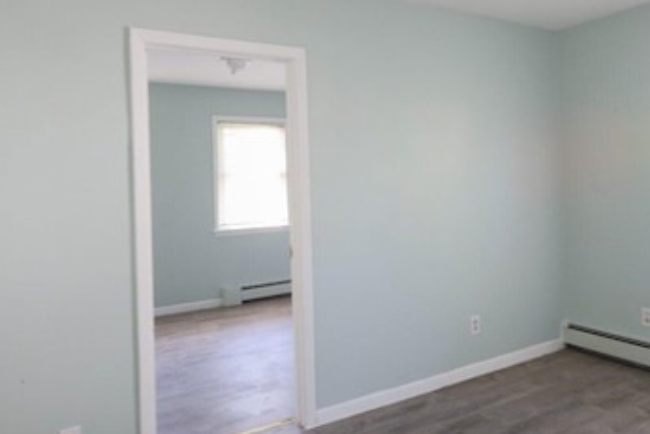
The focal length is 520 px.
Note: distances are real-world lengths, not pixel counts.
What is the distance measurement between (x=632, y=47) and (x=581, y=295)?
195cm

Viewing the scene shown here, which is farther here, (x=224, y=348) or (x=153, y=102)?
(x=153, y=102)

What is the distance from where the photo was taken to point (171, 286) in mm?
6229

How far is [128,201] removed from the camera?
274cm

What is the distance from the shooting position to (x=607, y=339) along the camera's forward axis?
12.3 feet

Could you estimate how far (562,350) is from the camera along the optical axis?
405cm

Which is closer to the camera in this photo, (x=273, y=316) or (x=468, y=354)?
(x=468, y=354)

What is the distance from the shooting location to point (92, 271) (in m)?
2.69

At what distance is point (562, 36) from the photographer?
12.9ft

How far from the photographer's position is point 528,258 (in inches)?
154

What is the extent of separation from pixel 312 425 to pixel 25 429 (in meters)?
1.37

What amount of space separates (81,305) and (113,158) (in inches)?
27.0

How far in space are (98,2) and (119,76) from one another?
35 cm

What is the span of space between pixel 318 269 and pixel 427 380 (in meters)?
1.12

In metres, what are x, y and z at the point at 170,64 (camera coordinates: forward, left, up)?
(5.23, 1.44, 1.47)

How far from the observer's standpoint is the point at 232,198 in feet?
21.7

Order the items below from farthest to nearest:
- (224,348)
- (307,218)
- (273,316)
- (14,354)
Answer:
(273,316)
(224,348)
(307,218)
(14,354)

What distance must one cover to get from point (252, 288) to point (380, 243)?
3.56 m

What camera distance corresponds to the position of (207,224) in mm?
6427

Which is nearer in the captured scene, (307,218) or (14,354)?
(14,354)

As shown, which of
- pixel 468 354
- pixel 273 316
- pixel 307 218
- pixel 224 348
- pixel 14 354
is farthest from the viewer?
pixel 273 316

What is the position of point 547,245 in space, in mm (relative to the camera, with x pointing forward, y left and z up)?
(4002, -1792, -229)

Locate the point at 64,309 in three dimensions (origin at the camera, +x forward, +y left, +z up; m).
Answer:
(2.64, 1.13, -0.40)
